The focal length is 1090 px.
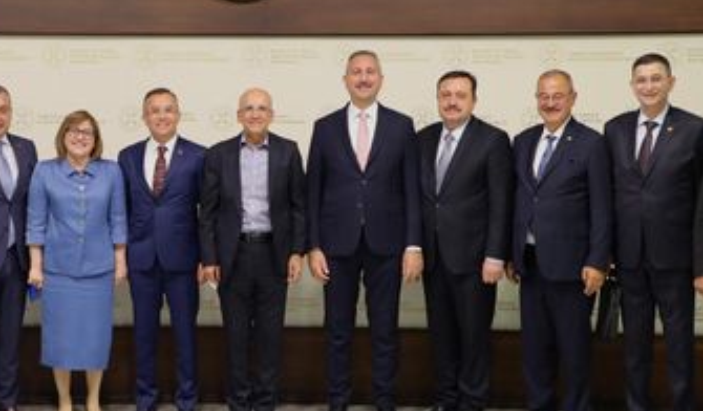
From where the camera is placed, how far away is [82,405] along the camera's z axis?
5.42 m

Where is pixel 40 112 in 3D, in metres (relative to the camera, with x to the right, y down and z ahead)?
(-1.61, -0.48, 5.54)

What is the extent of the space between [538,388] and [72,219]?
2.25 metres

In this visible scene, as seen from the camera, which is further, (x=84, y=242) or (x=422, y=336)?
(x=422, y=336)

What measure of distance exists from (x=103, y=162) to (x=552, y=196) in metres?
2.01

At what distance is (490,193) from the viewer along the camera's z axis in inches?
193

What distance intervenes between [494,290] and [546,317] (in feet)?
0.87

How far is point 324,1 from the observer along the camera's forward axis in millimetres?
5636

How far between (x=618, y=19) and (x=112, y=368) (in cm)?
314

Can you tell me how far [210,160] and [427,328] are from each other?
1.59 metres

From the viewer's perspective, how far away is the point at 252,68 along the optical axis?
222 inches

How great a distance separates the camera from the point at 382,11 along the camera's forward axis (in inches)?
222

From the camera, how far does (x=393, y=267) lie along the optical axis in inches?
196

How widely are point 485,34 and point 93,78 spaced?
2.03 meters

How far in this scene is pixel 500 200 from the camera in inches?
192

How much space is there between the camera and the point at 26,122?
18.1 feet

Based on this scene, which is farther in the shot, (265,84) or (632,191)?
(265,84)

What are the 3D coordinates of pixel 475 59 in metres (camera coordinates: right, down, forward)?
(0.63, -0.75, 5.67)

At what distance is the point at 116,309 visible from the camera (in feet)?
18.4

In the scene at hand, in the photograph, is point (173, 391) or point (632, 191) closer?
point (632, 191)

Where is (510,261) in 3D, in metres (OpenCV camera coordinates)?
(0.72, 0.25, 4.98)
